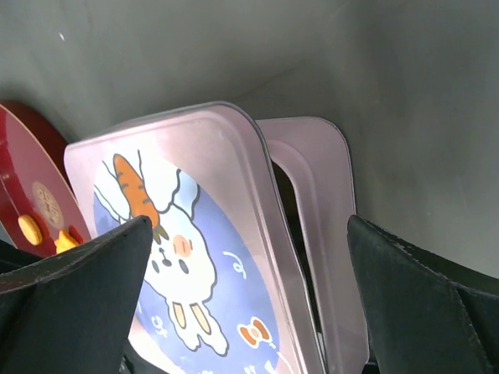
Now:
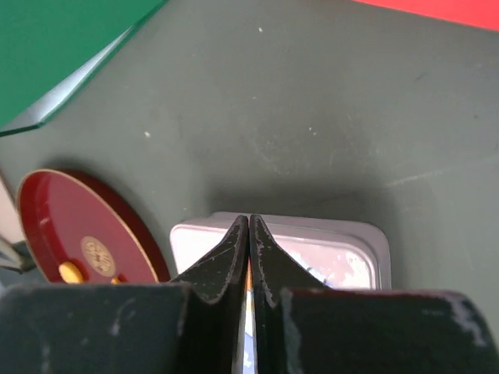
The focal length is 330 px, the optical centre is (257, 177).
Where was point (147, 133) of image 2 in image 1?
[61, 35]
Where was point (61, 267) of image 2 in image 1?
[20, 221]
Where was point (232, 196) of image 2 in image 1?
[152, 105]
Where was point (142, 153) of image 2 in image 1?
[63, 64]
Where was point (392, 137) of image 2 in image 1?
out of view
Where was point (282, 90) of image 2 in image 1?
out of view
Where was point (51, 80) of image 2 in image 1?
out of view
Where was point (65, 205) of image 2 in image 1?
[12, 145]
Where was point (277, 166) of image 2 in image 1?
[191, 48]
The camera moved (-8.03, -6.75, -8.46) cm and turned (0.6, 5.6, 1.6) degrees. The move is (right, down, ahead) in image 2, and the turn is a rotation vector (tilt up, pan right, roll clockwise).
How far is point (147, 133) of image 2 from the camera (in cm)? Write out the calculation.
Same point in image 1: (61, 35)
Lens distortion: small
With the camera's turn undone = (61, 35) rotated by (-0.6, -5.6, -1.6) degrees = (11, 36)
Disparity in x = 11 - 147 = -136 px
Pixels from centre = 11 - 257 = -246 px
Depth = (focal length * move right - pixels from centre * move ahead) / disparity = (330 * (-8.03) - (-246) * (-8.46)) / (-136) = (-2649.9 - 2081.16) / (-136) = -4731.06 / (-136) = 34.8 cm
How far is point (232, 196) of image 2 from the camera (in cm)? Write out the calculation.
Same point in image 1: (152, 105)
Lens distortion: small
With the camera's turn undone = (152, 105) rotated by (-0.6, -5.6, -1.6) degrees = (113, 110)
Disparity in x = 113 - 232 = -119 px
Pixels from centre = 113 - 257 = -144 px
Depth = (focal length * move right - pixels from centre * move ahead) / disparity = (330 * (-8.03) - (-144) * (-8.46)) / (-119) = (-2649.9 - 1218.24) / (-119) = -3868.14 / (-119) = 32.5 cm
